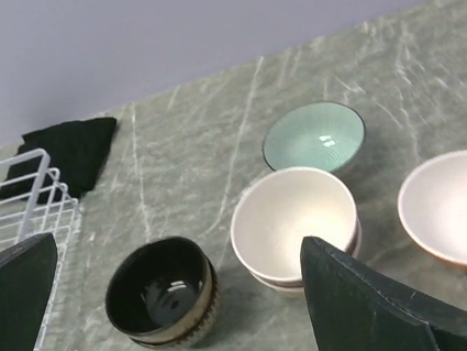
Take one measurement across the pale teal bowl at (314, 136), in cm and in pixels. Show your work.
Physical size ≈ 11.0 cm
Edge pixels: (266, 134), (364, 138)
Size in pixels = √((364 - 266)² + (138 - 134)²) = 98 px
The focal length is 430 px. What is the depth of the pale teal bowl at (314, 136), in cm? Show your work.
Depth = focal length · physical size / size in pixels = 430 · 11.0 / 98 = 48.3 cm
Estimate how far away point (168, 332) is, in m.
0.392
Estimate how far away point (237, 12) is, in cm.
65.1
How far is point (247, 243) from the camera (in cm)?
41.6
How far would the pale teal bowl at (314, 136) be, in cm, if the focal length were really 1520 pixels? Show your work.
Depth = focal length · physical size / size in pixels = 1520 · 11.0 / 98 = 170.6 cm
